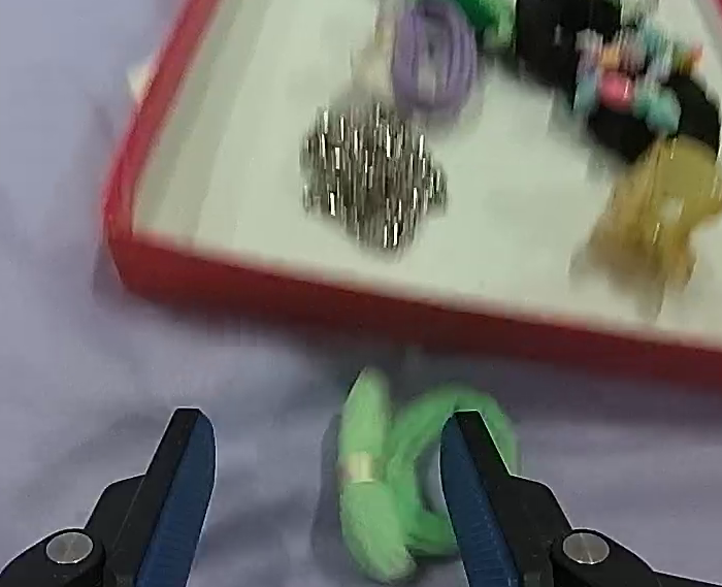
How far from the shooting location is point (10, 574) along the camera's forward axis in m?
0.07

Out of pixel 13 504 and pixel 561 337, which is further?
pixel 561 337

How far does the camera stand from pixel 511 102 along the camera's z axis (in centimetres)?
19.8

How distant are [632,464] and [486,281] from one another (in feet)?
0.20

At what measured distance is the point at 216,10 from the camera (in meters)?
0.18

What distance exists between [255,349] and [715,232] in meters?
0.15

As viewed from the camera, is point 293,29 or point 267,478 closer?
point 267,478

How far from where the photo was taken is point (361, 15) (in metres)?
0.20

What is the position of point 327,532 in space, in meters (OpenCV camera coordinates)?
(-0.007, 0.052, 0.131)

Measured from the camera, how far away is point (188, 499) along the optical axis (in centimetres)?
9.8

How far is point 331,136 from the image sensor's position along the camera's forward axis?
0.571 ft

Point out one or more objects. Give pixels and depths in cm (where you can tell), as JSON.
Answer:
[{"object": "chain", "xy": [372, 186]}, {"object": "tray", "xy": [459, 326], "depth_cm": 13.8}, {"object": "green tie", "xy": [408, 485]}]

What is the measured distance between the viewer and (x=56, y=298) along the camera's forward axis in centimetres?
13.5

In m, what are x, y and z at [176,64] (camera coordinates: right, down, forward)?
(-0.049, -0.061, 0.159)

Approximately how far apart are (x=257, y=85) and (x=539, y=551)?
150 mm

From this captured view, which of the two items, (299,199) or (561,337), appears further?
(299,199)

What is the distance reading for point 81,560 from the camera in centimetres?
7.3

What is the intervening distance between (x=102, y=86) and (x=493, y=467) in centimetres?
14.9
